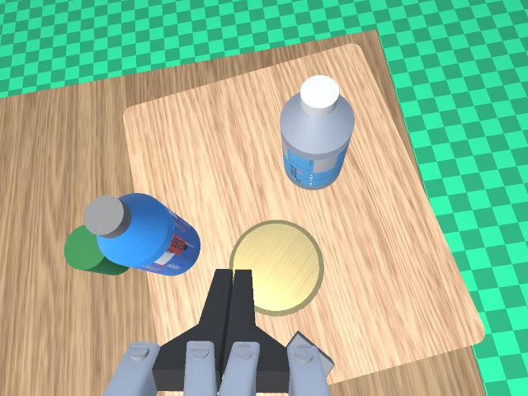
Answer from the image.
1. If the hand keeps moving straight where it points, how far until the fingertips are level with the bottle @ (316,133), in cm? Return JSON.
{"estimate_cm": 19.0}
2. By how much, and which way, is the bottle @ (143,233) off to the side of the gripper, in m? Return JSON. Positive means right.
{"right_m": -0.086}
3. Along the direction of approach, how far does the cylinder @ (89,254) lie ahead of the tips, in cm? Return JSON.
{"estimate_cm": 17.2}
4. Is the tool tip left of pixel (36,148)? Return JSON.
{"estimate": false}
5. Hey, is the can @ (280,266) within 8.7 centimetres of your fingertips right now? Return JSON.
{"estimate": false}
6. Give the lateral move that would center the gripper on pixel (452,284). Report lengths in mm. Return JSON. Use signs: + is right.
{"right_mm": 200}
